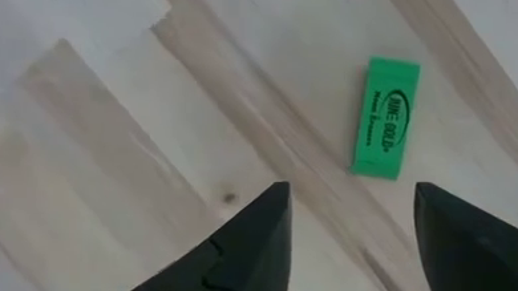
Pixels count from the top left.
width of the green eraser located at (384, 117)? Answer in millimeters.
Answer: About 19 millimeters.
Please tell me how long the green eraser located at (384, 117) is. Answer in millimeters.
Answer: About 47 millimeters.
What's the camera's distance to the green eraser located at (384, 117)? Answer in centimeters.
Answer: About 17.0 centimeters.
